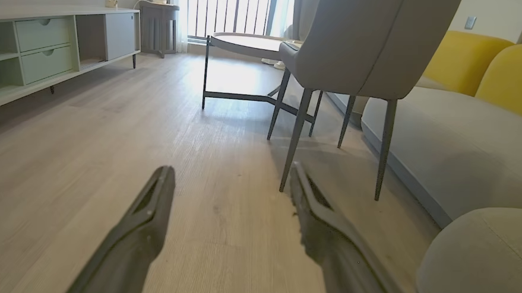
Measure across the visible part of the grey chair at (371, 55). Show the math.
Actual span ≈ 40.2 cm
Edge pixels: (310, 30), (420, 76)
Apparent span = √((420 − 310)² + (76 − 30)²) = 119 px
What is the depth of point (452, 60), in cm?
189.8
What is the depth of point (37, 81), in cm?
149.4
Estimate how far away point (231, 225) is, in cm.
94.5
